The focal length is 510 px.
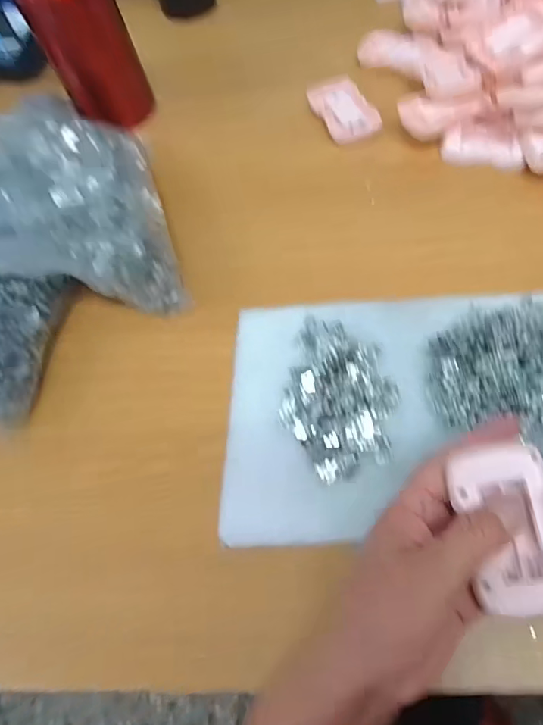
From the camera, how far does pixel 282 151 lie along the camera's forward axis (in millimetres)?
569

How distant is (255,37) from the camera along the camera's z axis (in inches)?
25.83

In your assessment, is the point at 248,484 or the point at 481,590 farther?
the point at 248,484

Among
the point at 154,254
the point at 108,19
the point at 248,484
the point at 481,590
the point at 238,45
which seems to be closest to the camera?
the point at 481,590

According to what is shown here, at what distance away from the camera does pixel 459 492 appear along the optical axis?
271mm

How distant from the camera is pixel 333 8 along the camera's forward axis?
647 millimetres

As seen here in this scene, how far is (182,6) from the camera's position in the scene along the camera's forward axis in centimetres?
66.2

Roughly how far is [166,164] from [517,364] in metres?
0.400

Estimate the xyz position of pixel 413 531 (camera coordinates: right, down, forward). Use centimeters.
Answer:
(7.6, 8.8, 27.1)

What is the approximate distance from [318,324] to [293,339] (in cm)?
2.4

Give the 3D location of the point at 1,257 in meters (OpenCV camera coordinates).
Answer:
(-0.212, -0.087, 0.437)

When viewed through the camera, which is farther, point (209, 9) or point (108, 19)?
point (209, 9)

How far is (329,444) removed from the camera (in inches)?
14.77

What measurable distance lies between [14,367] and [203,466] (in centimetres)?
16.3

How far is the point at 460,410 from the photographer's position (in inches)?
14.26

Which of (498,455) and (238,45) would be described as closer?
(498,455)

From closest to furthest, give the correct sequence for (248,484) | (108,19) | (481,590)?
(481,590) < (248,484) < (108,19)

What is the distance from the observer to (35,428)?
42.4 cm

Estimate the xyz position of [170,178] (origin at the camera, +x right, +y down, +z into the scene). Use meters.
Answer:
(-0.101, -0.193, 0.534)

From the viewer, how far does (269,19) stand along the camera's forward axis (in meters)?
0.666

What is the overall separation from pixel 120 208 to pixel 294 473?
0.856 feet

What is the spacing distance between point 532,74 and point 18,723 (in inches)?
53.35

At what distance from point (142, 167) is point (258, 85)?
8.16 inches
